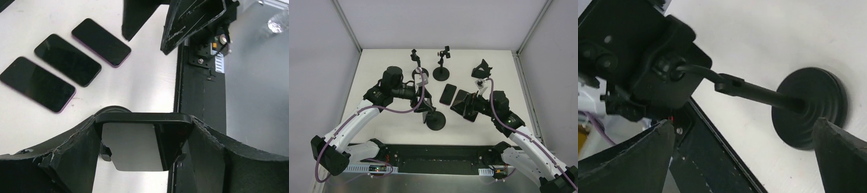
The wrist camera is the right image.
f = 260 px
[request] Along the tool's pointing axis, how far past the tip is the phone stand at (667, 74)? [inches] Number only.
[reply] 2.8
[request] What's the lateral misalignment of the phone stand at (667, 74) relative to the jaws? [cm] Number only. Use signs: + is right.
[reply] -6.7
